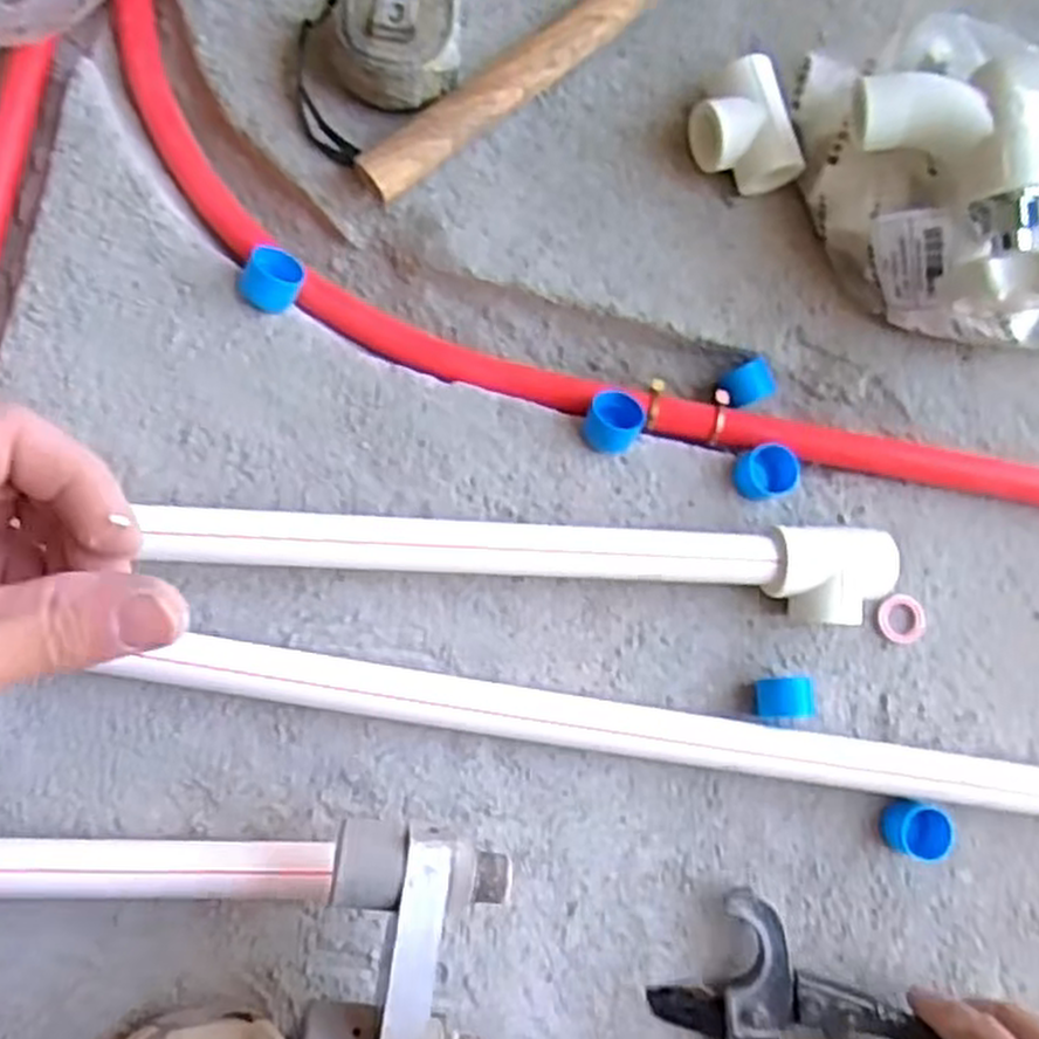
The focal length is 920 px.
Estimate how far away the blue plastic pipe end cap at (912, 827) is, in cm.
47.6
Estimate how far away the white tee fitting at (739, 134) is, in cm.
49.4
